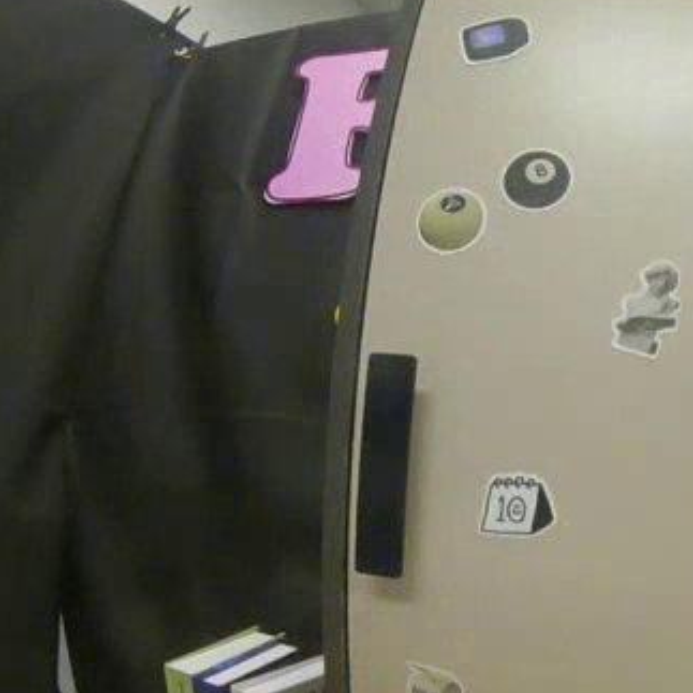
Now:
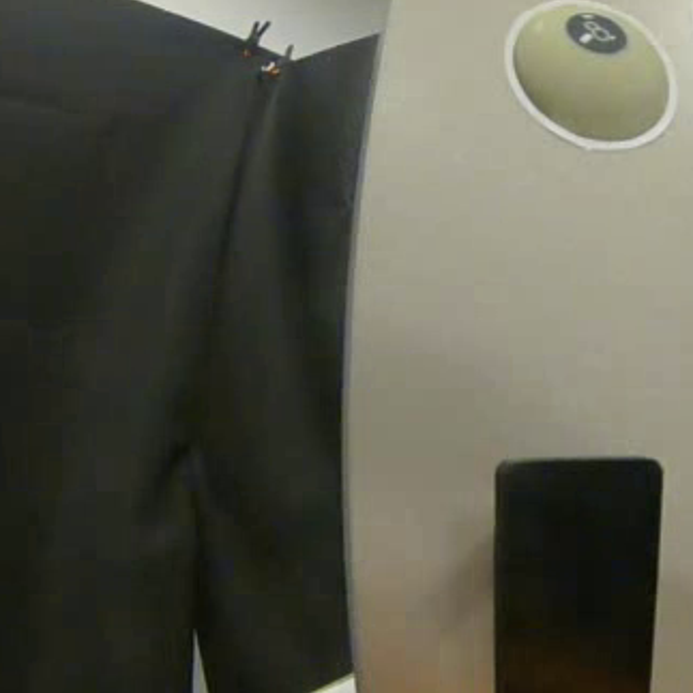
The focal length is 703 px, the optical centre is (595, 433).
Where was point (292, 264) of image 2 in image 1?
[197, 261]
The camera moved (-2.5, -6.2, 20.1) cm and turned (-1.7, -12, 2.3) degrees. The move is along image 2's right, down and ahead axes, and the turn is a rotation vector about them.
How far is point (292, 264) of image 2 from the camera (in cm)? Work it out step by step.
Match in image 1: (197, 261)
Lens distortion: too large to triangulate
Estimated depth ≈ 87.4 cm
